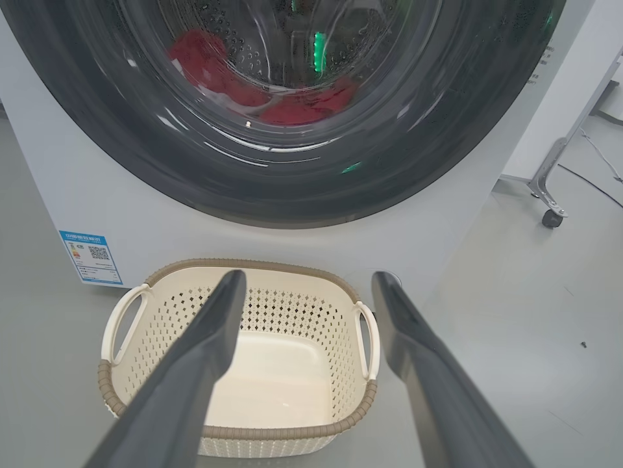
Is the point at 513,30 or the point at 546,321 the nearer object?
the point at 513,30

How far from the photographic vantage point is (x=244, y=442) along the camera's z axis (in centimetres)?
27.1

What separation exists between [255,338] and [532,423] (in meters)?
0.422

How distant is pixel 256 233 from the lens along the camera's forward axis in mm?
420

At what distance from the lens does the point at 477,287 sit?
663mm

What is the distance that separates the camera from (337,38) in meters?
0.324

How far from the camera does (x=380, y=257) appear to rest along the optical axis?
44.8 centimetres

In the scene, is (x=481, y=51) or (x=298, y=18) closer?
(x=481, y=51)

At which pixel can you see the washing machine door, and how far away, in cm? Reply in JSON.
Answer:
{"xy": [94, 130], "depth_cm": 30.3}

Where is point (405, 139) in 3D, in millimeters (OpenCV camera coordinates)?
(91, -91, 309)

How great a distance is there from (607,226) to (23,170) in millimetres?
1614

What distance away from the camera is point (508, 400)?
477 mm

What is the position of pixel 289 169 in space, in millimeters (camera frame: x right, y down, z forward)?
(-23, -66, 334)

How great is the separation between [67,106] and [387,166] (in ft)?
1.013

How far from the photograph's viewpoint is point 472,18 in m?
0.252

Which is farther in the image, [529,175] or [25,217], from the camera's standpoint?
[529,175]

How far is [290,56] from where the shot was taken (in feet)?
1.141

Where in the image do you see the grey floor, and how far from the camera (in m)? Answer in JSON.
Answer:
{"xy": [548, 338], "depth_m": 0.591}

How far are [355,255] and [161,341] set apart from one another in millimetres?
276
